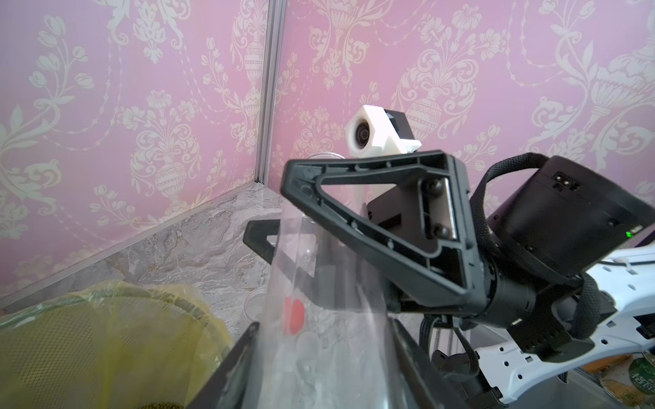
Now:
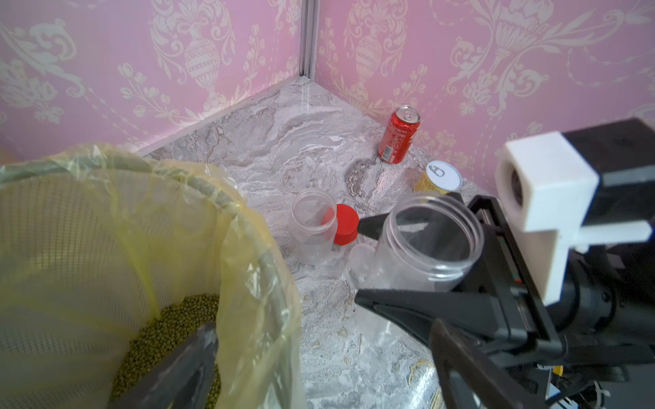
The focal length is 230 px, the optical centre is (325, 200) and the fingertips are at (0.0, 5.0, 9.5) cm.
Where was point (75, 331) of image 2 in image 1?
out of view
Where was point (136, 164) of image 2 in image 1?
[138, 292]
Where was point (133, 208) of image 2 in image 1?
[125, 324]
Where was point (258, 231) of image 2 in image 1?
[221, 333]
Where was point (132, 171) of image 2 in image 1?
[134, 297]
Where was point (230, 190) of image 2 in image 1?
[203, 306]
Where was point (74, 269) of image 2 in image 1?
[47, 384]
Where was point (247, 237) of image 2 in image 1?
[214, 338]
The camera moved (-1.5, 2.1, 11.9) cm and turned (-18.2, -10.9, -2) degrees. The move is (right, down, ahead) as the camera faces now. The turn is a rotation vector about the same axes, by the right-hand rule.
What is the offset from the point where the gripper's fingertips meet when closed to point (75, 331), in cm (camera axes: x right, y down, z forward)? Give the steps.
Match in image 1: out of view, so can't triangulate
Estimated depth ≈ 21.4 cm
Right of the camera ≈ -23.3 cm
Down from the camera ≈ 11.4 cm
Offset = (right, down, depth) − fingertips = (-23.3, 11.4, 21.4) − (0.0, 5.0, 9.5) = (-23.3, 6.4, 11.9) cm
Would closing now pinch that exact spot? no
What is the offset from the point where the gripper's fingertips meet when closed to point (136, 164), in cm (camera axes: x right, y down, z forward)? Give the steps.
Match in image 1: (138, 292)
Lens distortion: small
With the camera's turn undone = (138, 292) rotated by (18.2, 10.9, 2) degrees = (209, 204)
Disparity in x = 209 − 136 = 73 px
Pixels from centre = 209 − 325 = -116 px
Depth = (focal length × move right − pixels from centre × move ahead) ÷ disparity = (230 × (-1.5) − (-116) × 11.9) ÷ 73 = (-345 − (-1380.4)) ÷ 73 = 1035.4 ÷ 73 = 14.2 cm
Right of the camera = (x − centre x) × depth ÷ focal length = (136 − 325) × 14.2 ÷ 230 = -11.7 cm
Down from the camera = (y − centre y) × depth ÷ focal length = (164 − 200) × 14.2 ÷ 230 = -2.2 cm
Offset = (right, down, depth) − fingertips = (-11.7, -2.2, 14.2) − (0.0, 5.0, 9.5) = (-11.7, -7.2, 4.7) cm
Would closing now pinch that exact spot? no
